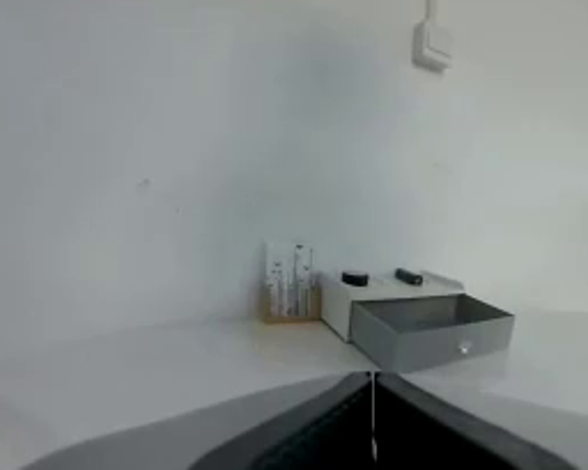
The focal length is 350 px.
Which is nearest the camera out of the surface at 373,354 and the surface at 256,271?
the surface at 373,354
Given the surface at 265,150 and the surface at 437,163, return the one closer to the camera.
the surface at 265,150
Is it the case that the surface at 292,310 is closer to the camera than the surface at 538,154? True or false?
true
Quick one: depth of the surface at 338,225?
65.2 cm
